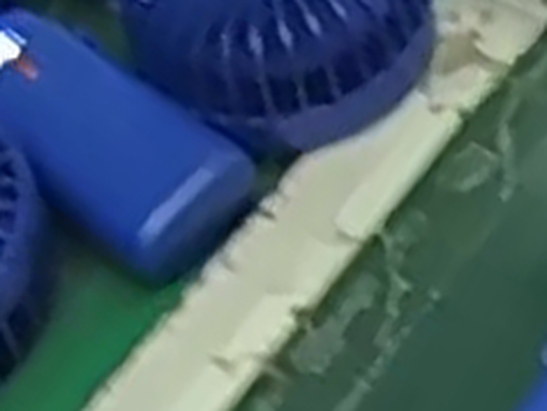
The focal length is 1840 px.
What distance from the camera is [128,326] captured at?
49.7 cm

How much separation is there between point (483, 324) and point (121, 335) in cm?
9.8

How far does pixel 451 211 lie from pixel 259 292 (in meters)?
0.06

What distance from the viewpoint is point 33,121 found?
512mm

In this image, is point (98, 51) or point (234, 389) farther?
point (98, 51)

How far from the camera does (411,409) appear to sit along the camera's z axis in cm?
45.7

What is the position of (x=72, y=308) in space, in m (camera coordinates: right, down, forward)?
(-0.054, 0.028, 0.503)

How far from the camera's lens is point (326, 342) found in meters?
0.47

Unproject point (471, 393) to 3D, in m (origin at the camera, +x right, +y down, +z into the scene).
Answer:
(0.049, 0.047, 0.458)

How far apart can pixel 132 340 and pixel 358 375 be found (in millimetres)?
66

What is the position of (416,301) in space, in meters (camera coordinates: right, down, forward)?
(0.037, 0.025, 0.477)

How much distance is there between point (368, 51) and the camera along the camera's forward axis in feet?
1.66

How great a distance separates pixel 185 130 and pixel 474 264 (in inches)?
3.51

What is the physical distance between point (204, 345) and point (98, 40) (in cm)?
10.7

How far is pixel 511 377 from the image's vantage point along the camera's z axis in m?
0.46

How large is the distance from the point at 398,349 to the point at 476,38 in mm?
119

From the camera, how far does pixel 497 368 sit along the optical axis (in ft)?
1.51

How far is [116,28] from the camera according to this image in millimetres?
548

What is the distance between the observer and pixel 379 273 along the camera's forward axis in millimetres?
484
